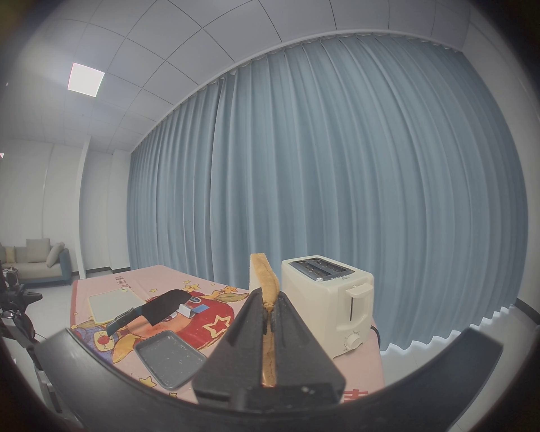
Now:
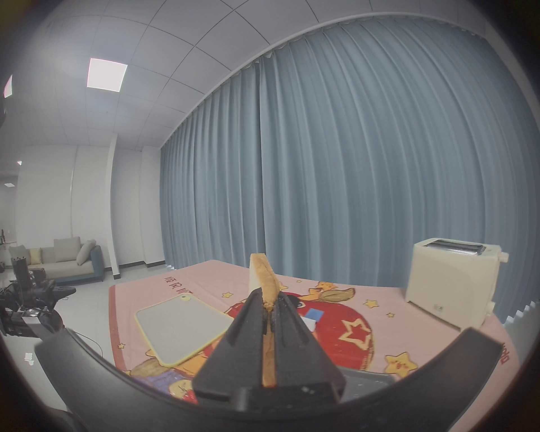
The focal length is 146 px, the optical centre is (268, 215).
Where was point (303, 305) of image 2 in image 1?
[199, 301]
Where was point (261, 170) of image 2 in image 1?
[211, 184]
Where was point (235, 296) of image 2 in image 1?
[158, 291]
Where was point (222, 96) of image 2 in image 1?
[188, 108]
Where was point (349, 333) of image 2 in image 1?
[212, 324]
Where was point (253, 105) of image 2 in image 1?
[210, 122]
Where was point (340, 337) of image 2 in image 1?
[204, 325]
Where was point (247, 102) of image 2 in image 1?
[207, 118]
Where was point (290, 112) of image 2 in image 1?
[239, 131]
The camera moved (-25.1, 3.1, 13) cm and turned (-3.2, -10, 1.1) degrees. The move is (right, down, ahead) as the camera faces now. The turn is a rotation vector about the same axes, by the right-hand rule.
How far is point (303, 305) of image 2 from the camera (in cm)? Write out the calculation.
In image 1: (199, 301)
Lens distortion: too large to triangulate
Estimated depth ≈ 36.3 cm
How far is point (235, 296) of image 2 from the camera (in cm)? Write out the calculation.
In image 1: (158, 291)
Lens distortion: too large to triangulate
Estimated depth ≈ 43.4 cm
